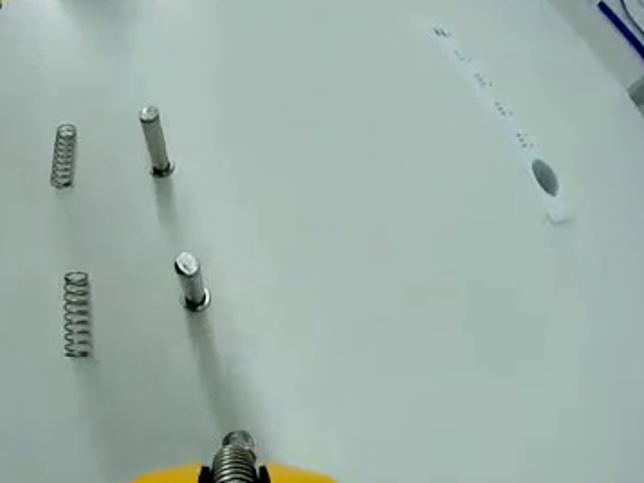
Estimate the real-world distance between the spot at (552, 200) and the spot at (170, 62). (in cm) Number only.
37.7

please estimate depth for the spot at (170, 62)
(in cm) Number only.
28.8

What's the straight distance from the spot at (329, 456) over to the spot at (496, 222), in cm? Number only.
22.0

Less than 7 cm between the lens and the spot at (82, 411)? Write 1 for yes and 0 for no.
0

What distance is the spot at (404, 289) from the camera at, in cm? Number only.
24.6

Which is nearer to us in this shot, the spot at (496, 222) or the spot at (329, 456)?
spot at (329, 456)

